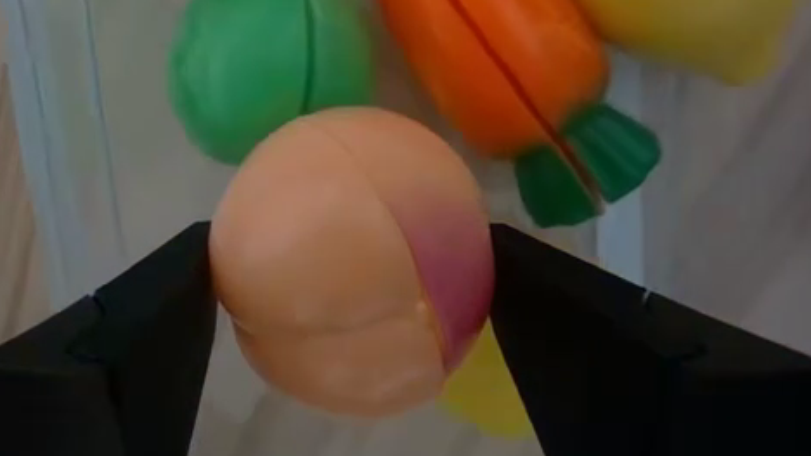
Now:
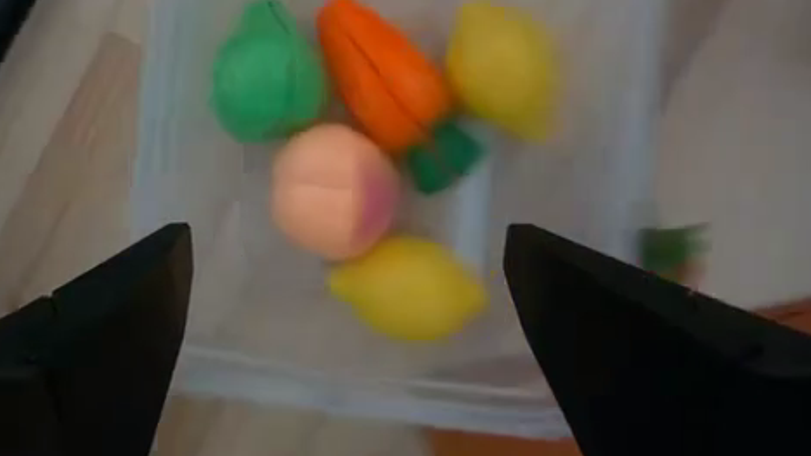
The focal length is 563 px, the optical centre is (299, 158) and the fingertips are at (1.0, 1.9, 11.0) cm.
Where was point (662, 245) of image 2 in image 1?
out of view
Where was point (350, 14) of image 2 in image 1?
out of view
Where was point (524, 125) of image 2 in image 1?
[720, 58]
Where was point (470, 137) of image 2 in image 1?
[637, 124]
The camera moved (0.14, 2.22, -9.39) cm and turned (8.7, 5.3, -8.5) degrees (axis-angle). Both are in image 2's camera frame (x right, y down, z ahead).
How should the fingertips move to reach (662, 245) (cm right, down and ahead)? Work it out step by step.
Match in image 1: out of view, so can't triangulate
Depth by eye: about 24.1 cm
Right of the camera: about 15.7 cm
Down from the camera: about 3.8 cm
From the fingertips = (right, down, depth) - fingertips = (15.7, 3.8, 24.1) - (1.0, 1.9, 11.0) = (14.7, 1.9, 13.1) cm
If I closed now, would that point be between the fingertips? no
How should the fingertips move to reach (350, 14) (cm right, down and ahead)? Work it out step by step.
Match in image 1: out of view, so can't triangulate
Depth by eye: about 20.9 cm
Right of the camera = (x - centre x) * depth / focal length = (350 - 299) * 20.9 / 563 = 1.9 cm
Down from the camera = (y - centre y) * depth / focal length = (14 - 158) * 20.9 / 563 = -5.3 cm
From the fingertips = (right, down, depth) - fingertips = (1.9, -5.3, 20.9) - (1.0, 1.9, 11.0) = (0.9, -7.2, 9.9) cm
If I closed now, would that point be between the fingertips? no
